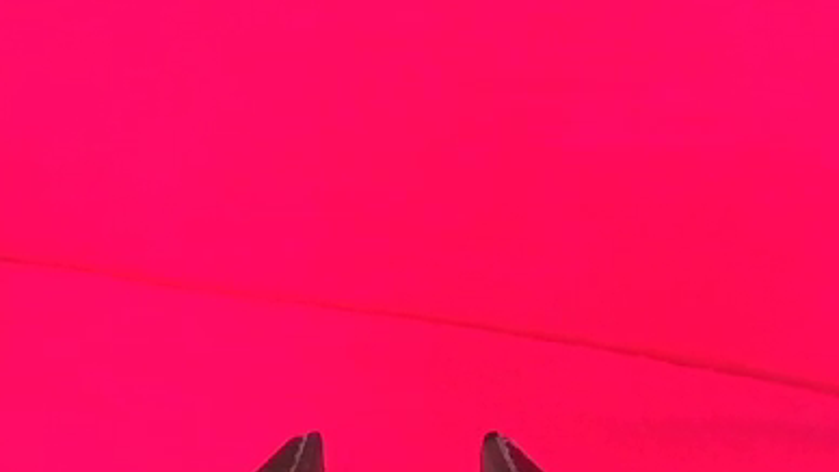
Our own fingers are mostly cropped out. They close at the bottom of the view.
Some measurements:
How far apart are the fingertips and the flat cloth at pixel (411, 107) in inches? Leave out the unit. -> 4.2
